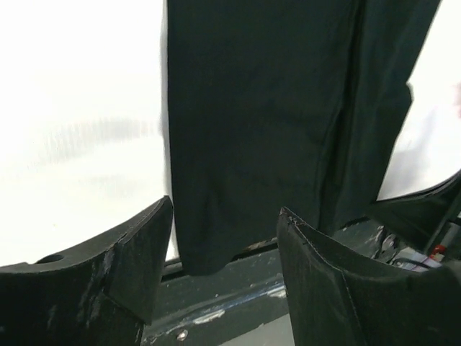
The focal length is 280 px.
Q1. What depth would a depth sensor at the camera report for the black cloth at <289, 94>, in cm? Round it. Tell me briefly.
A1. The camera is 23 centimetres from the black cloth at <289, 94>.

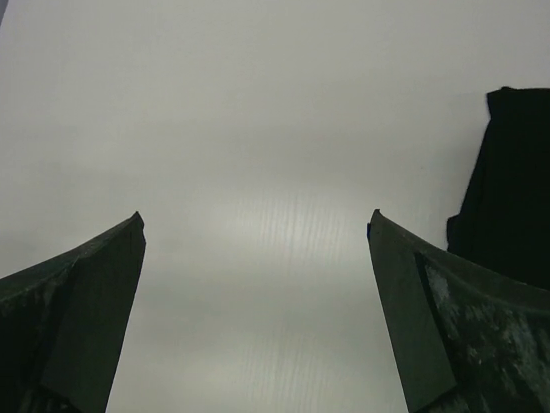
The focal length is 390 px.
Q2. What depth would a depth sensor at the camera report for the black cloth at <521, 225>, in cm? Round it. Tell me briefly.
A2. The camera is 26 centimetres from the black cloth at <521, 225>.

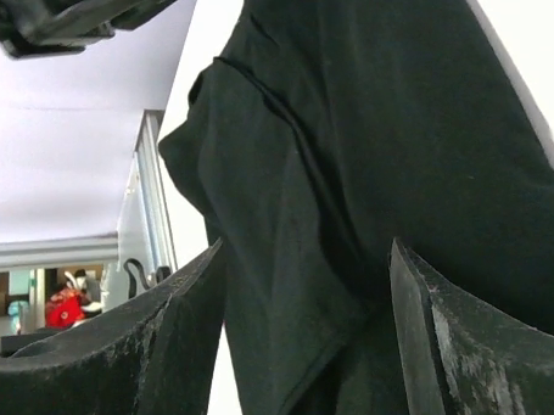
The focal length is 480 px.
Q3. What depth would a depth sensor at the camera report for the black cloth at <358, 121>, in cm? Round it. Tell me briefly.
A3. The camera is 17 centimetres from the black cloth.

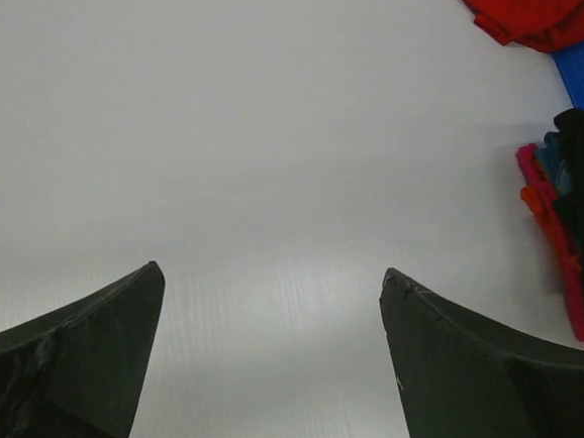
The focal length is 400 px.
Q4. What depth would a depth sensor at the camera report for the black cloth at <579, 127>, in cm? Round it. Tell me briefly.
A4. The camera is 38 centimetres from the black cloth at <579, 127>.

